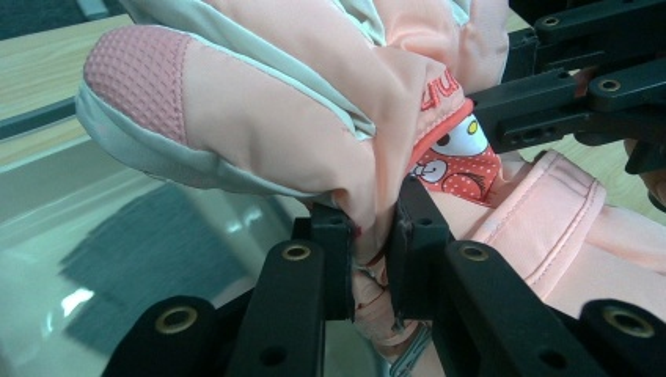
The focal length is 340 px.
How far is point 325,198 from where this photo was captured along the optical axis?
3.50 inches

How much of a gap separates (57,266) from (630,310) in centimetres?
32.0

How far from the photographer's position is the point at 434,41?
3.44 inches

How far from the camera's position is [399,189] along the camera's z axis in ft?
0.297

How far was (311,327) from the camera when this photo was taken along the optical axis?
2.06 inches

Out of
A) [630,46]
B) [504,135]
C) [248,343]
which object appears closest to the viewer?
[248,343]

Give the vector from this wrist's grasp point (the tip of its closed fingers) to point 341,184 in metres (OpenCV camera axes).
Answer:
(-0.008, -0.008, -0.031)

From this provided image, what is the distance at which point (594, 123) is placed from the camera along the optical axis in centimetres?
10.1

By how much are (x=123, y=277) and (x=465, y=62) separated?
0.273 meters

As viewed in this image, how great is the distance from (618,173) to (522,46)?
42.2 cm

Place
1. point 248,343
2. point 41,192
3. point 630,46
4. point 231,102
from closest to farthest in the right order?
point 248,343 → point 231,102 → point 630,46 → point 41,192

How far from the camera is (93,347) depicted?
231 mm

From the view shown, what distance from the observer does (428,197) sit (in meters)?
0.090

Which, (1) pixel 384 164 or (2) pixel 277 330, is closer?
(2) pixel 277 330

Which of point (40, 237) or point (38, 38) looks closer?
point (40, 237)

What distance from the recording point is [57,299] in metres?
0.240

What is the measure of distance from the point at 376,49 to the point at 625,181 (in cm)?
49.0

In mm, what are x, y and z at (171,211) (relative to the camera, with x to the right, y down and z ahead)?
(-136, 19, 286)

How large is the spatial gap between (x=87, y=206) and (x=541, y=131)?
313mm

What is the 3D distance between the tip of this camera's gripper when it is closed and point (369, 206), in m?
0.025

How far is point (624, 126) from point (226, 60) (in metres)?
0.109

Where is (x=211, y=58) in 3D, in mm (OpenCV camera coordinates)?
(-26, -28, 72)

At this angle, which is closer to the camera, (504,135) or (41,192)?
(504,135)

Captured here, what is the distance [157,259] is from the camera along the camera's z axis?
0.874 feet

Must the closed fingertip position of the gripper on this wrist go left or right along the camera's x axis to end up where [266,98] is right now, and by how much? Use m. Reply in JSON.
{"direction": "left", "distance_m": 0.024}

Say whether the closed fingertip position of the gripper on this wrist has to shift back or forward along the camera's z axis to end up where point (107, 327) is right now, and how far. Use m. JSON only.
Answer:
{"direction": "forward", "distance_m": 0.125}

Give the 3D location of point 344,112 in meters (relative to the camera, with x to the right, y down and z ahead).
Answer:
(0.003, -0.019, 0.084)
